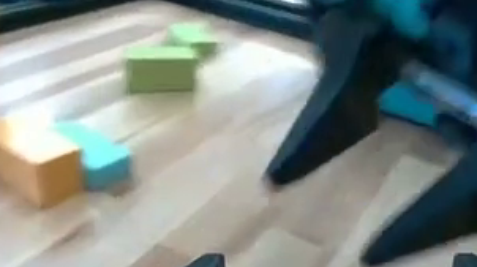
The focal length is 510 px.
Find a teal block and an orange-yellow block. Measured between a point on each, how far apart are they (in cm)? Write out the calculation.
Teal block: pixel (106, 155), depth ~ 32.0 cm
Orange-yellow block: pixel (32, 157), depth ~ 28.2 cm
Difference in the image plane ~ 2.8 cm
Depth difference = 32.0 - 28.2 = 3.8 cm
Distance = sqrt(difference in the image plane**2 + depth difference**2) = sqrt(2.8**2 + 3.8**2) = 4.7 cm
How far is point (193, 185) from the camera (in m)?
0.333
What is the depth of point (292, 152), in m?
0.215
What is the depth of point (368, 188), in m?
0.362
